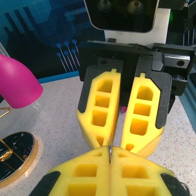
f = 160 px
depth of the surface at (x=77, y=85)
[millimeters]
About 647mm from the camera.
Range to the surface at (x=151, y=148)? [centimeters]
Roughly 10.0cm.
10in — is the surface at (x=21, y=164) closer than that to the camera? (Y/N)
N
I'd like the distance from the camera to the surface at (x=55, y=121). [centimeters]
Maybe 50.9cm.
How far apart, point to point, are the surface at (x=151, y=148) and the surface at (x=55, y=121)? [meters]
About 0.444m, straight-line.
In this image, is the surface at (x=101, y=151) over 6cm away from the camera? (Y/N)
Y
